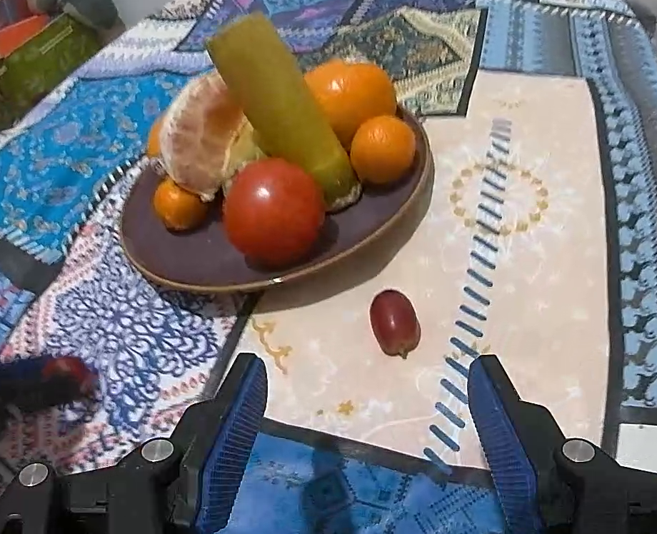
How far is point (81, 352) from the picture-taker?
0.223 meters

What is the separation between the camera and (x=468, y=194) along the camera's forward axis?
230 mm

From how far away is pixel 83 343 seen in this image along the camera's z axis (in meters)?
0.227

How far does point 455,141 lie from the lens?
25.8cm

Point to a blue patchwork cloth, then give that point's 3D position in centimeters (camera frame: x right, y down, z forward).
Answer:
(563, 185), at (12.9, -4.5, 21.5)

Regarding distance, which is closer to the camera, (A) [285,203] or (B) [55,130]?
(A) [285,203]

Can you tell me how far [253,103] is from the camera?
8.01 inches

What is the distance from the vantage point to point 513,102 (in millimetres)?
272

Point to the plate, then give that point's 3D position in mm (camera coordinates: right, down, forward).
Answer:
(206,271), at (-62, 2, 220)

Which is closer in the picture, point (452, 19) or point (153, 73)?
point (452, 19)

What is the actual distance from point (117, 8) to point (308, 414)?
1.720m

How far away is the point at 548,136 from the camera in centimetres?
24.0

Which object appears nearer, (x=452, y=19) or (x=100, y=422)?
(x=100, y=422)

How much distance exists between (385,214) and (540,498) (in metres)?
0.164

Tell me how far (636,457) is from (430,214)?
157 millimetres

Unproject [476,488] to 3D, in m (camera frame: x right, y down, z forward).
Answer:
(0.053, 0.082, 0.141)

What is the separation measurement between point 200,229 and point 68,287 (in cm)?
10.8

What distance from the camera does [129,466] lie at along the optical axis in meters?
0.074

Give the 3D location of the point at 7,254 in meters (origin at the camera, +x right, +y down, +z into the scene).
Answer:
(-0.263, -0.009, 0.291)
